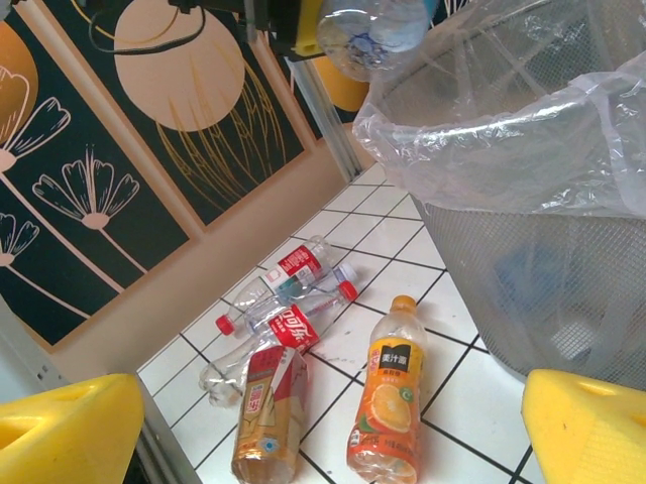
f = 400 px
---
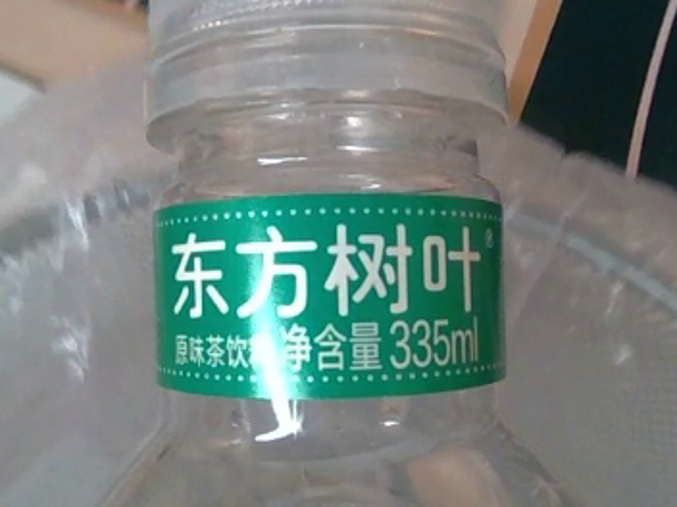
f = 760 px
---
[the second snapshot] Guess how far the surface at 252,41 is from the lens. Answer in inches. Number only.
3.3
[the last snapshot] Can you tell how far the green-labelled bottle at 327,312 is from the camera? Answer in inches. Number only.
3.1
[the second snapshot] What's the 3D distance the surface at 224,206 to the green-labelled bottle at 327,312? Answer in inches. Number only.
0.6
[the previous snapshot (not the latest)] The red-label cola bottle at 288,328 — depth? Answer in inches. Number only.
20.6
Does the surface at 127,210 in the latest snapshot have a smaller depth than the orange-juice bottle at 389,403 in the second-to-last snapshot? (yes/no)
yes
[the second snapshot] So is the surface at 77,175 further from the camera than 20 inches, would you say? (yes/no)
no
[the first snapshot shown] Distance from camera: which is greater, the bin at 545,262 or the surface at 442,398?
surface at 442,398
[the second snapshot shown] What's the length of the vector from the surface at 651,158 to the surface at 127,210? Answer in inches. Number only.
12.5
